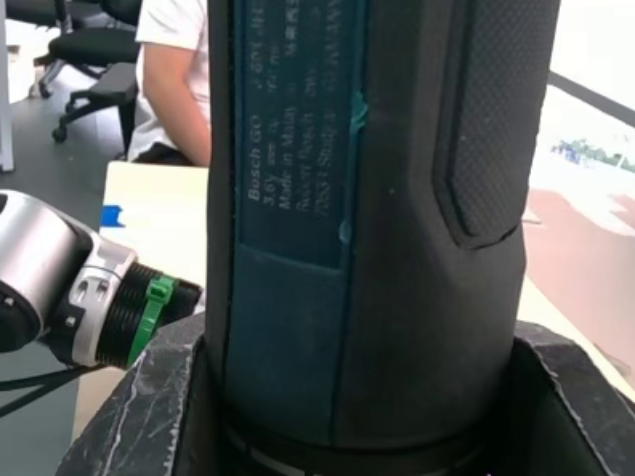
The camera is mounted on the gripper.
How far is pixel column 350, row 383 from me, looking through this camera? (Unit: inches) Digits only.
2.6
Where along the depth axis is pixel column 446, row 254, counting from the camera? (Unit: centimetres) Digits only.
6.2
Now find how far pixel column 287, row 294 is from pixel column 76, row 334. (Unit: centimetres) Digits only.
27.6
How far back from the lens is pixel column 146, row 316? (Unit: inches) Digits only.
12.4
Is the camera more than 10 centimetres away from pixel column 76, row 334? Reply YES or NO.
YES
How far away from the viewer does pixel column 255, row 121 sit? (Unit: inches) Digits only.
2.4
